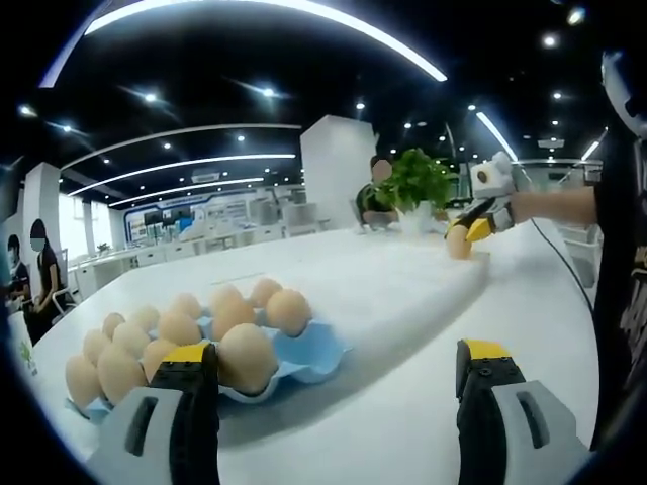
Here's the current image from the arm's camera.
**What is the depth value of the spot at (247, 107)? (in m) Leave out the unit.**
2.84

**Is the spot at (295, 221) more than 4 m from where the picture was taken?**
No

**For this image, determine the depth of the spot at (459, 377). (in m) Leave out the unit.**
0.08

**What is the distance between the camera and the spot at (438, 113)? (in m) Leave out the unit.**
3.26

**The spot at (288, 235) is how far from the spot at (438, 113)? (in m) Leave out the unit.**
3.67

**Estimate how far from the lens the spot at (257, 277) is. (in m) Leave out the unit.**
0.43

